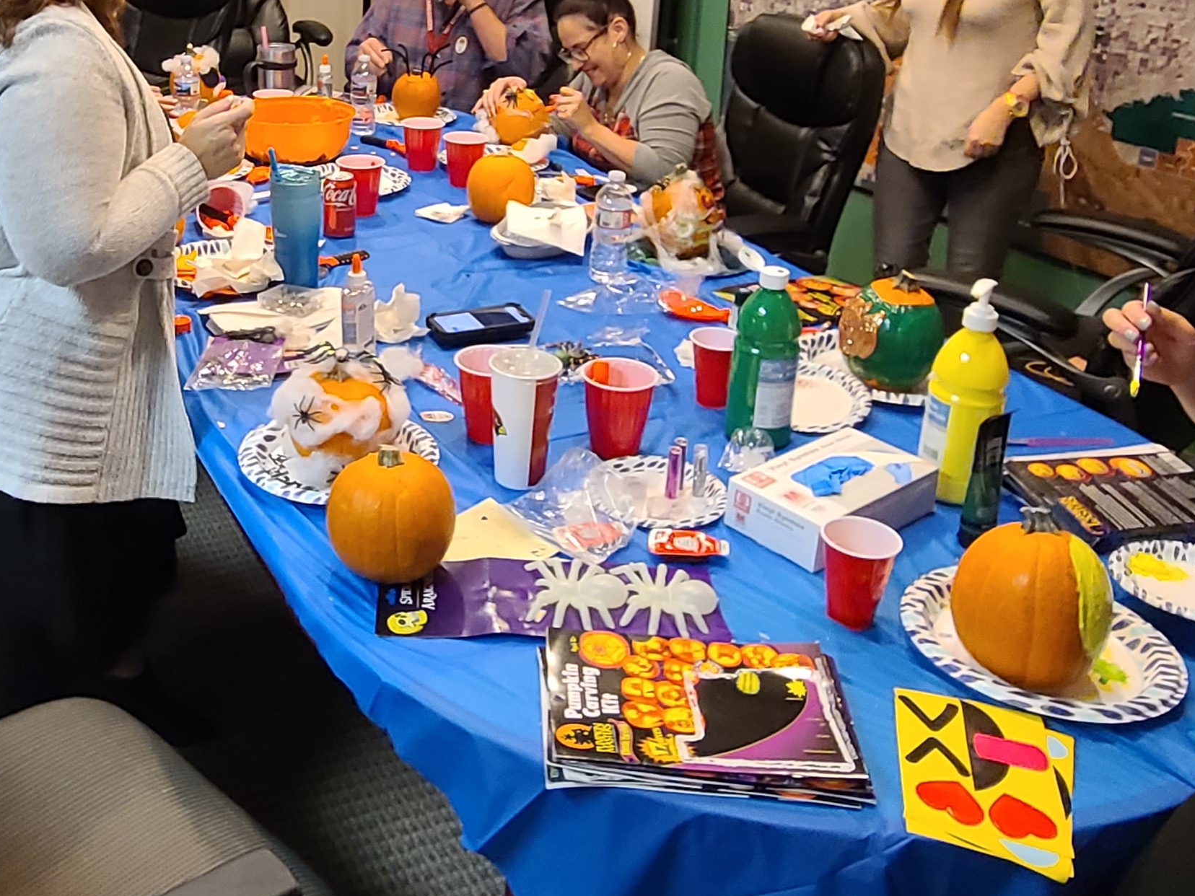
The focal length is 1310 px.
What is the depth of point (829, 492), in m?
1.368
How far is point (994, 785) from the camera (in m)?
1.038
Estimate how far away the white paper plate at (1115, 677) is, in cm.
116.9
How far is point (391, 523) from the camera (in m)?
1.219
